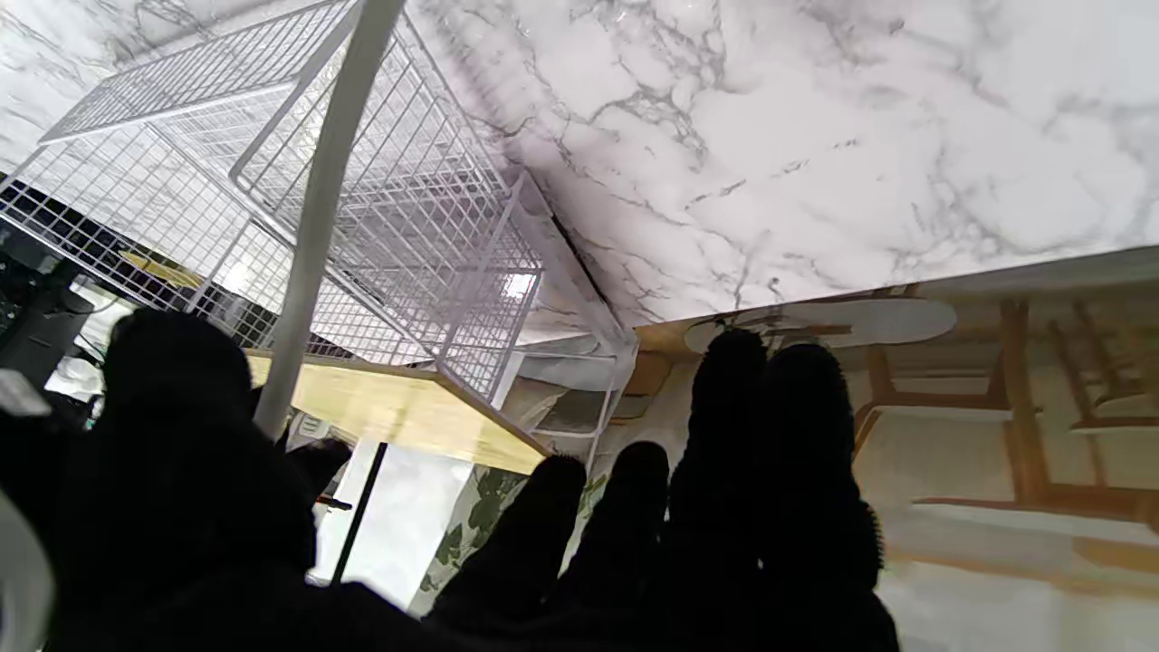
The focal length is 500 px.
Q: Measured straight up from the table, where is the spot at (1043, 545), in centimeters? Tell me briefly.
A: The spot at (1043, 545) is 13.1 cm above the table.
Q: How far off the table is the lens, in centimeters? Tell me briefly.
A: The lens's height over the table is 26.1 cm.
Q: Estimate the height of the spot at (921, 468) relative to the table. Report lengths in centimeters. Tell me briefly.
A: The spot at (921, 468) is 6.5 cm above the table.
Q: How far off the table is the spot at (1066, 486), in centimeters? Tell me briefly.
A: Measured up from the table, the spot at (1066, 486) is at 7.4 cm.
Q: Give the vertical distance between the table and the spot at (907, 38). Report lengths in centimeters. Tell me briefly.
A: Relative to the table, the height of the spot at (907, 38) is 0.0 cm.
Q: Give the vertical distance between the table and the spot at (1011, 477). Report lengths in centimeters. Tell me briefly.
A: The spot at (1011, 477) is 6.9 cm above the table.
